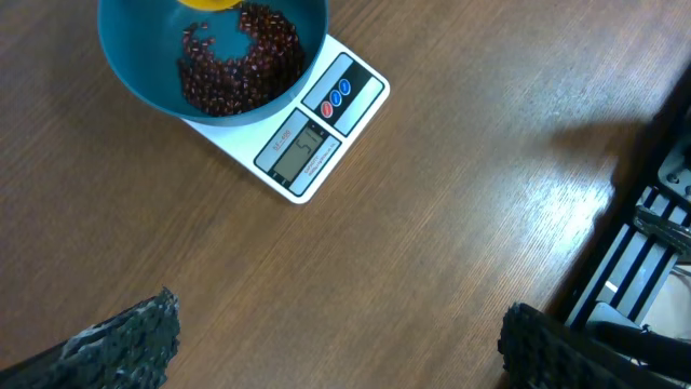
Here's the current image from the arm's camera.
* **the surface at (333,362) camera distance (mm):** 321
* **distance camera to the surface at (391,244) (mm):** 340
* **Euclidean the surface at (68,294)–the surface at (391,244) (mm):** 302
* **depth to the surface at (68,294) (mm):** 318
